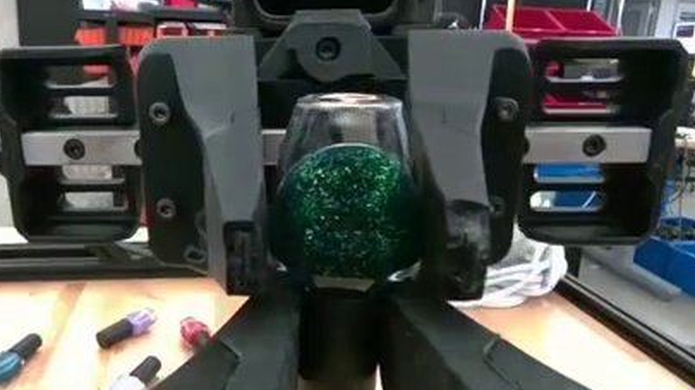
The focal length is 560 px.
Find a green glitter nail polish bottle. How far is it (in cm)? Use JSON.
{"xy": [342, 222], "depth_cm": 9.0}
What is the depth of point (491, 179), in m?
0.135
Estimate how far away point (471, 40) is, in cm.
13.0
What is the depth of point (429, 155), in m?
0.101
